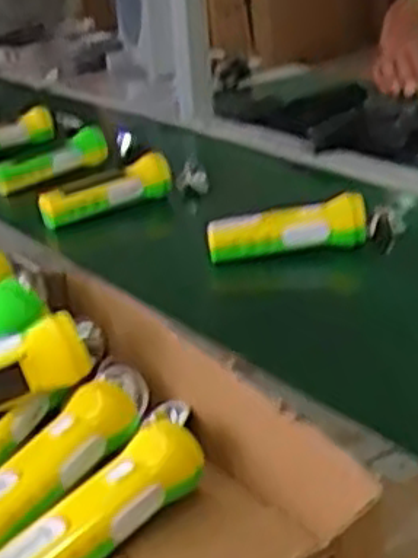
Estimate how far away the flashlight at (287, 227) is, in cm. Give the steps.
Edges: (206, 237), (367, 217)
True span: about 17.5 cm
Span in the image = sqrt((367 - 206)^2 + (237 - 217)^2) = 162 px
Focal length: about 910 px
Distance = focal length * true span / span in the image = 910 * 17.5 / 162 = 98.3 cm
